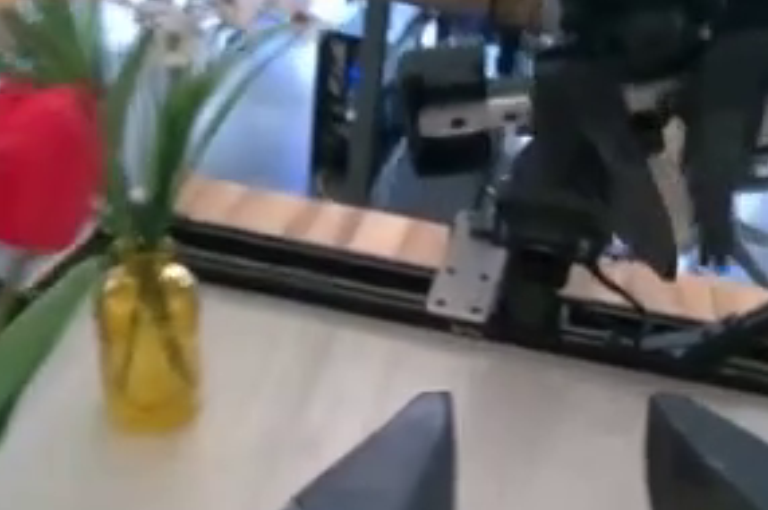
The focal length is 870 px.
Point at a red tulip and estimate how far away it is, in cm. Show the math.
Position in the image: (36, 170)
Edges: (22, 247), (49, 88)
Size in pixels = √((49 - 22)² + (247 - 88)²) = 161 px
True size ≈ 4.2 cm
Depth = focal length · true size / size in pixels = 870 · 4.2 / 161 = 22.7 cm
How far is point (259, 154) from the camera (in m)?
2.909
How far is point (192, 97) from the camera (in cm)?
49.6
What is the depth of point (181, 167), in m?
0.520
